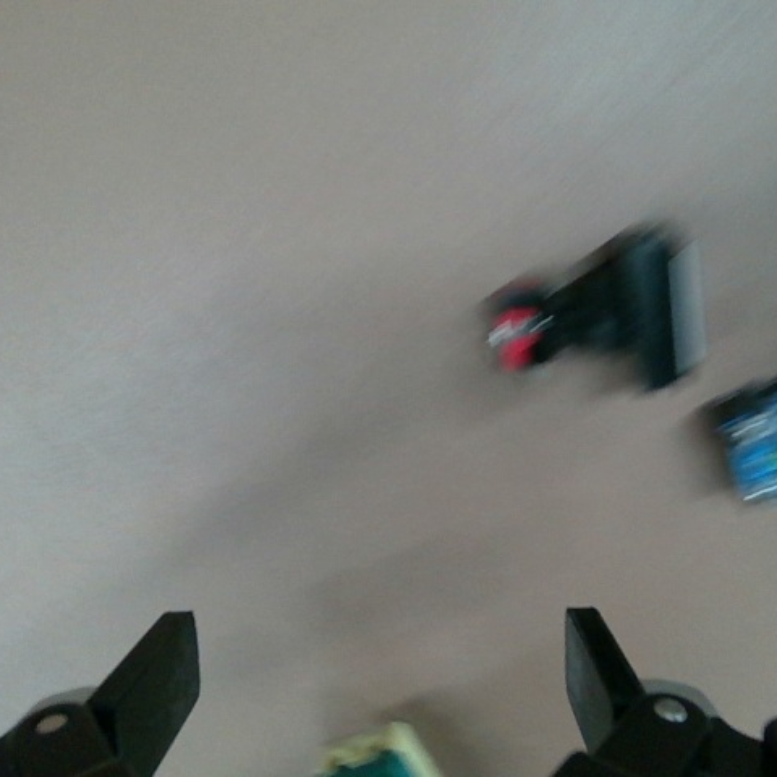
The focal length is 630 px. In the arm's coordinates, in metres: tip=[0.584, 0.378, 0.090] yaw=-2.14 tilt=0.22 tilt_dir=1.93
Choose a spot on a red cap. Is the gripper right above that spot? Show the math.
Red cap: pixel (517, 350)
Spot straight below the gripper: (424, 474)
Offset right in the image ≈ 0.035 m
Offset up in the image ≈ 0.055 m
Image right, in the arm's axes = (cos(yaw), sin(yaw)) = (cos(-2.14), sin(-2.14)) = (-0.539, -0.842)
Image up, in the arm's axes = (-sin(yaw), cos(yaw)) = (0.842, -0.539)
Move = offset right × image right + offset up × image up = 0.035 × (-0.539, -0.842) + 0.055 × (0.842, -0.539) = (0.027, -0.059) m
Goal = tip + move = (0.584, 0.378) + (0.027, -0.059) = (0.611, 0.319) m
Distance to move = √(0.027² + (-0.059)²) = 0.065 m
Lined up (within 0.02 m)? 0.065 ≥ 0.02, so no
